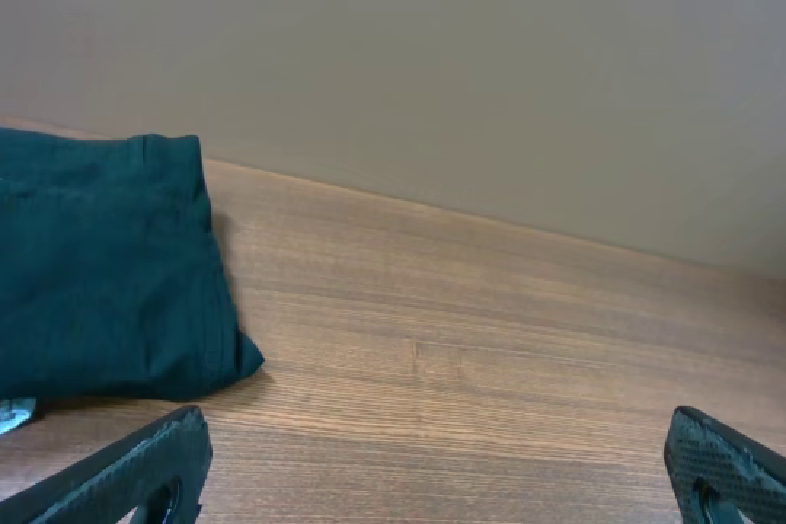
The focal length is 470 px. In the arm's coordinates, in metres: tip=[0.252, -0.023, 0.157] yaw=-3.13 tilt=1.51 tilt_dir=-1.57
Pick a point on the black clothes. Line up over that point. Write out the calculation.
Black clothes: at (93, 262)
Going straight down, the gripper lands: below the image
Gap right in the image ≈ -0.177 m
Gap up in the image ≈ 0.166 m
Image right, in the arm's axes = (cos(yaw), sin(yaw)) = (cos(-3.13), sin(-3.13)) = (-1.000, -0.012)
Image up, in the arm's axes = (-sin(yaw), cos(yaw)) = (0.012, -1.000)
Move = gap right · image right + gap up · image up = -0.177 · (-1.000, -0.012) + 0.166 · (0.012, -1.000) = (0.179, -0.164) m
Goal = tip + move = (0.252, -0.023) + (0.179, -0.164) = (0.431, -0.187) m
Length of the move = √(0.179² + (-0.164)²) = 0.243 m
Lined up to begin with (within 0.02 m)? 0.243 ≥ 0.02, so no
